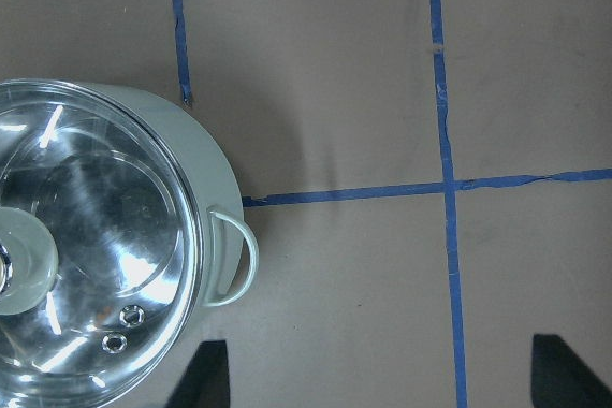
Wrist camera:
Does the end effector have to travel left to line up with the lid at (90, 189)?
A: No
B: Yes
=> B
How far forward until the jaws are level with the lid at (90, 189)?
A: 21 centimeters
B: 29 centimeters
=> B
